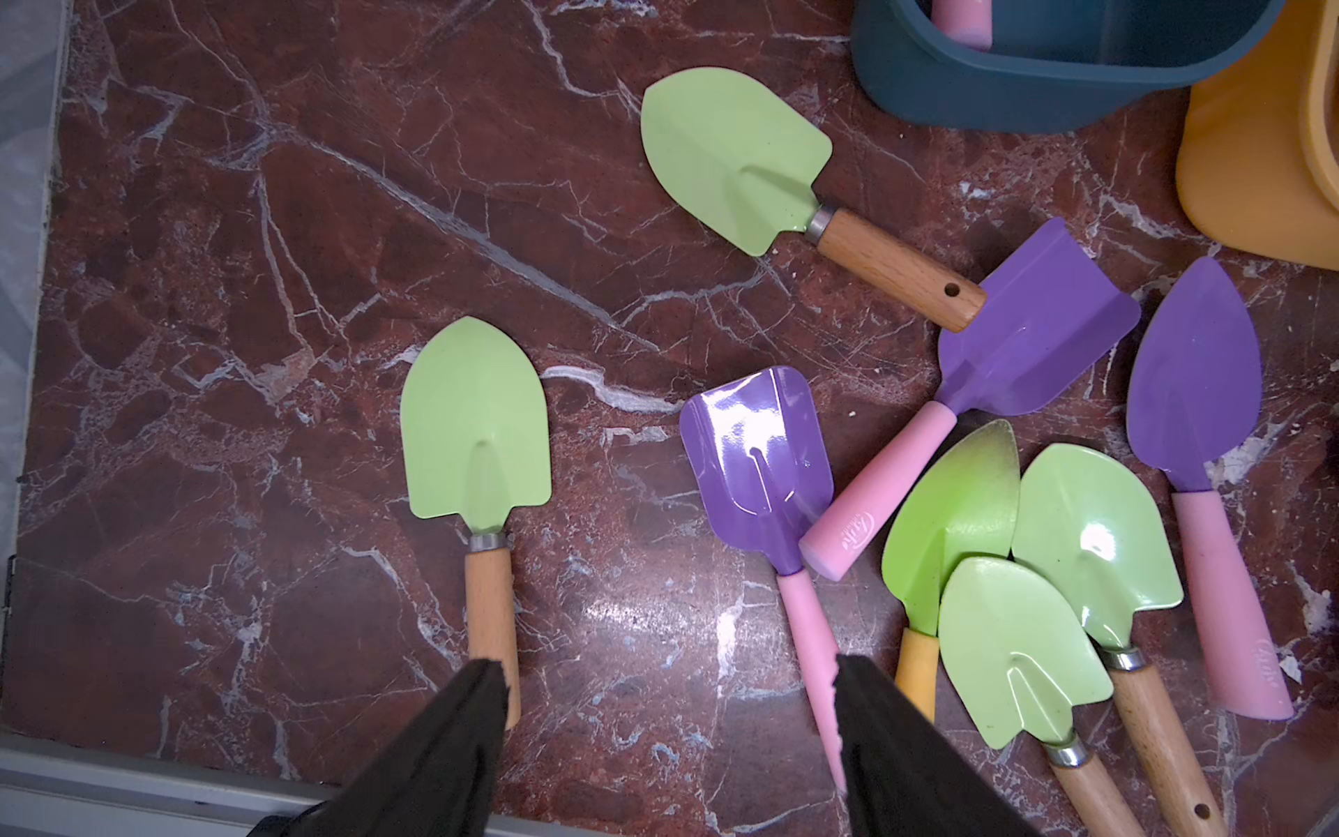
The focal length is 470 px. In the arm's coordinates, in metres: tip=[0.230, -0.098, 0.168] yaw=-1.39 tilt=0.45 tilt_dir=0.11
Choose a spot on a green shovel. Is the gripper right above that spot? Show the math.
Green shovel: at (475, 427)
Spot straight below the gripper: (656, 508)
Error right in the picture ≈ -0.096 m
Error up in the picture ≈ 0.043 m
Picture right, in the arm's axes = (cos(yaw), sin(yaw)) = (cos(-1.39), sin(-1.39)) = (0.180, -0.984)
Picture up, in the arm's axes = (-sin(yaw), cos(yaw)) = (0.984, 0.180)
Move = error right · picture right + error up · picture up = -0.096 · (0.180, -0.984) + 0.043 · (0.984, 0.180) = (0.025, 0.102) m
New position = tip + move = (0.230, -0.098) + (0.025, 0.102) = (0.255, 0.004) m
Distance to move = √(0.025² + 0.102²) = 0.105 m
Lined up (within 0.02 m)? 0.105 ≥ 0.02, so no
